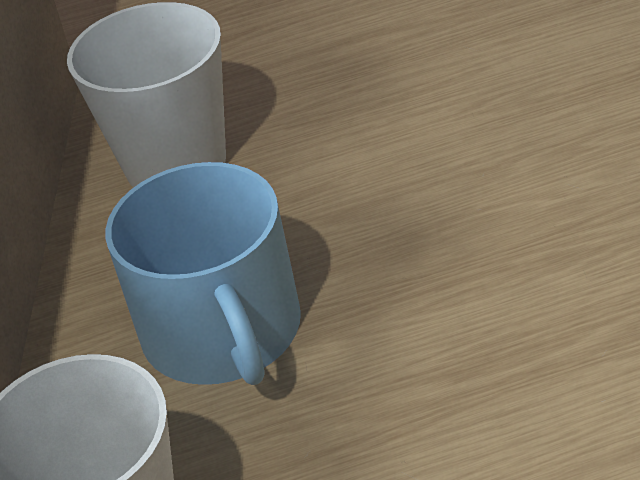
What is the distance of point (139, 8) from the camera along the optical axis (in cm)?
82.4

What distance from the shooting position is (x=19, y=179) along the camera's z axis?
0.774 meters

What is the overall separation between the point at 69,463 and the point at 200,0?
0.454 metres

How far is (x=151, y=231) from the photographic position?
2.405 feet

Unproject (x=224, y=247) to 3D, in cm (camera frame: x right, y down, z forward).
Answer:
(-5.3, 0.4, 75.8)

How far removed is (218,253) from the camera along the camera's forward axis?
29.99 inches

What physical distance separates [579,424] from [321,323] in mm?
152

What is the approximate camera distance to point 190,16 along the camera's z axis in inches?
32.23

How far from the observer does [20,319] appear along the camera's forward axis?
2.449 ft

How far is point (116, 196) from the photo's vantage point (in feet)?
2.741

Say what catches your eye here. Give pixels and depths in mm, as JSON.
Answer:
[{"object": "cup", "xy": [162, 109], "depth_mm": 772}]

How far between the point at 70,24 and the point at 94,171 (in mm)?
183

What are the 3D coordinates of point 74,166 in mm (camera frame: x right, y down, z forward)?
(-157, -47, 865)

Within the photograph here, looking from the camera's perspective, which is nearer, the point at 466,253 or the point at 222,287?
the point at 222,287

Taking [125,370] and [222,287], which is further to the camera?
[222,287]

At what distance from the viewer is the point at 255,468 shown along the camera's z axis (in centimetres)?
66.2

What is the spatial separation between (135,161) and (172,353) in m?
0.157

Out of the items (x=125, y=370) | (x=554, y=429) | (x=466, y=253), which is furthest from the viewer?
(x=466, y=253)
